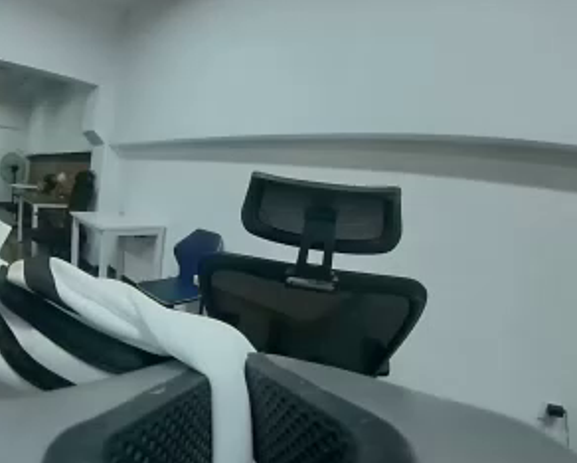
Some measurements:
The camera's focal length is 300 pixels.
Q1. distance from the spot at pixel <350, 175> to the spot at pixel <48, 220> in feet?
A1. Roughly 11.8ft.

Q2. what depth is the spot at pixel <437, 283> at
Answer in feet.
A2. Roughly 4.5ft.

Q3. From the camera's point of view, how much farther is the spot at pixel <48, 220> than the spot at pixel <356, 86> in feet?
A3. Roughly 5.4ft.

